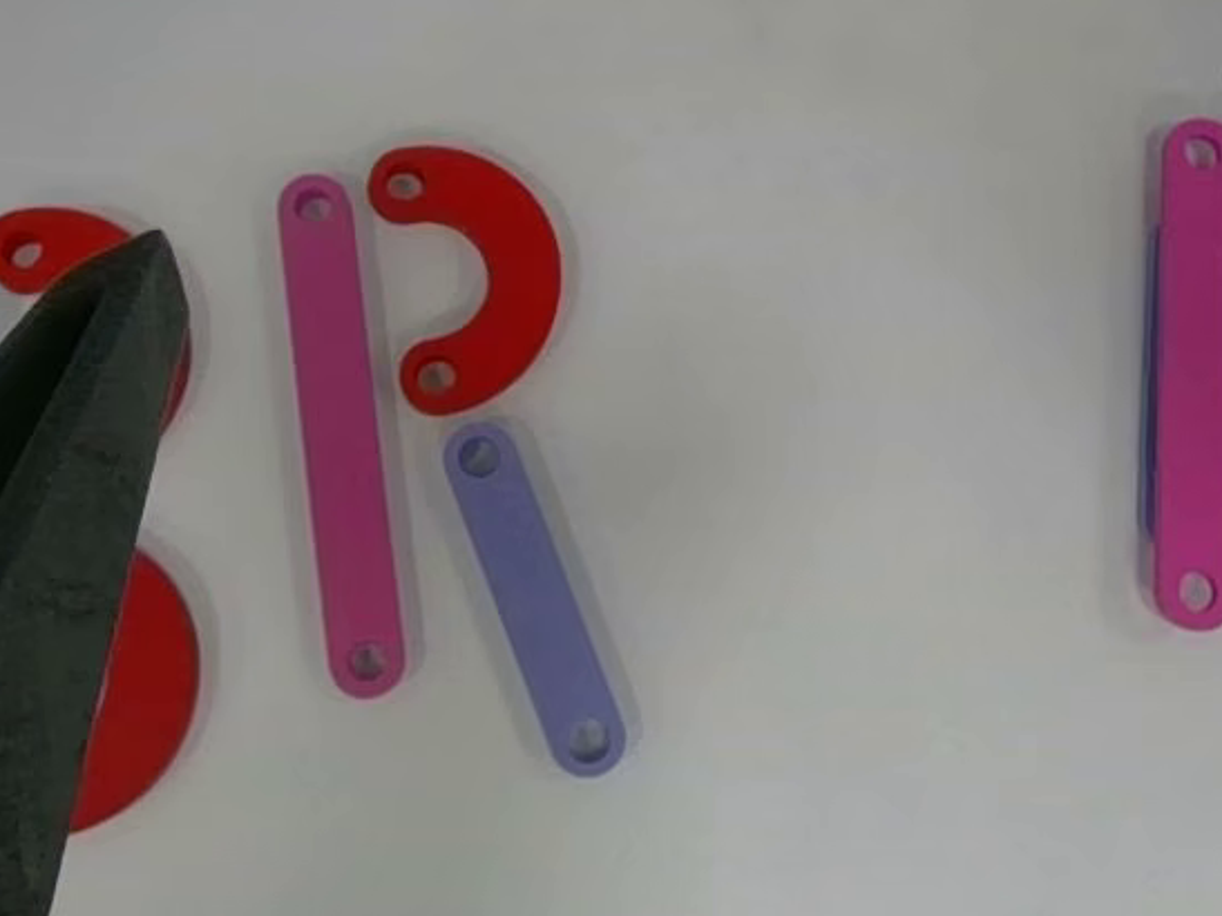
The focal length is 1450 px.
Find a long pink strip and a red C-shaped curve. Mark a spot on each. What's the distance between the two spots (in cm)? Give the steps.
Long pink strip: at (1191, 517), depth ≈ 34.9 cm
Red C-shaped curve: at (447, 186), depth ≈ 36.9 cm
Difference in the image plane ≈ 20.1 cm
Depth difference = 36.9 - 34.9 = 2.0 cm
Straight-line distance = √(difference in the image plane² + depth difference²) = √(20.1² + 2.0²) = 20.2 cm
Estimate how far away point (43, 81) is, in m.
0.376
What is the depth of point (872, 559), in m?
0.352
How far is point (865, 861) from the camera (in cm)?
33.5
